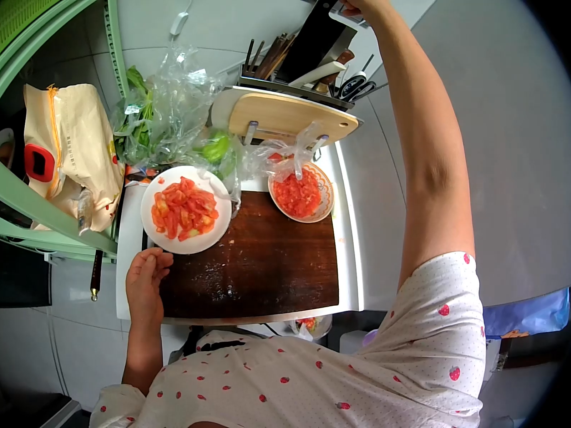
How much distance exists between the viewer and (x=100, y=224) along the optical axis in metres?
0.288

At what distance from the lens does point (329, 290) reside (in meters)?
0.526

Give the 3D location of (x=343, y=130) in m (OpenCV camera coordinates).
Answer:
(0.136, -0.190, 0.464)

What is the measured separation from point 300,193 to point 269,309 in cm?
28.0

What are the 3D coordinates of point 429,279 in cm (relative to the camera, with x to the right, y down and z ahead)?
(11.6, 5.2, 14.2)

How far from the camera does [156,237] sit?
393 millimetres

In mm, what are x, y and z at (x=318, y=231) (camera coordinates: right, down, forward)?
(87, 45, 569)

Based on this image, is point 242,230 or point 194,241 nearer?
point 194,241

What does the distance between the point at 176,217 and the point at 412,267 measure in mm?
427

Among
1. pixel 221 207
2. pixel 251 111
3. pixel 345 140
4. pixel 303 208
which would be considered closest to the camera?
pixel 251 111

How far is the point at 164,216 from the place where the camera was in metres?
0.407

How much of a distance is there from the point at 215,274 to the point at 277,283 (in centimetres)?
13.9

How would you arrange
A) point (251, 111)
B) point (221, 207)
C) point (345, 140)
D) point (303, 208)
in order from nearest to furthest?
point (251, 111) → point (221, 207) → point (303, 208) → point (345, 140)

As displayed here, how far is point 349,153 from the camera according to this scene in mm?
675

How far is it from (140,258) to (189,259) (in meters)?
0.151

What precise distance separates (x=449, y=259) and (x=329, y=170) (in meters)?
0.574

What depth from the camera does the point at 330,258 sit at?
0.551 metres

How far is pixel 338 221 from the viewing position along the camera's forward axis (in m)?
0.629

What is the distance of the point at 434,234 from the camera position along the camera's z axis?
152mm

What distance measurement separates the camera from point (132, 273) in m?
0.258

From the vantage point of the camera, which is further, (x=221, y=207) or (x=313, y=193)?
(x=313, y=193)

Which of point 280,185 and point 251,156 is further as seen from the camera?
point 280,185

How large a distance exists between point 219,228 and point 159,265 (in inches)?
6.26
